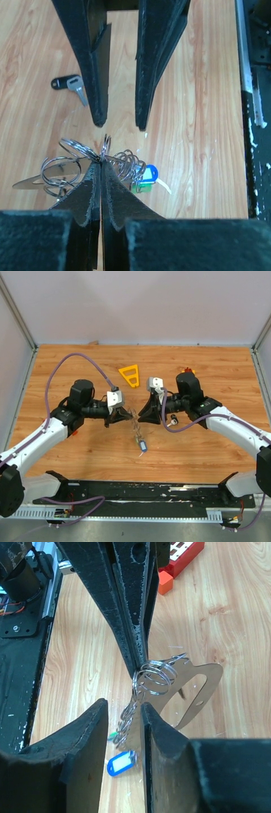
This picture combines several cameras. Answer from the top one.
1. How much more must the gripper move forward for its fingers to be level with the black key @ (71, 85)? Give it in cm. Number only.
22
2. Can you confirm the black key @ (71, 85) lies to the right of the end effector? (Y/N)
N
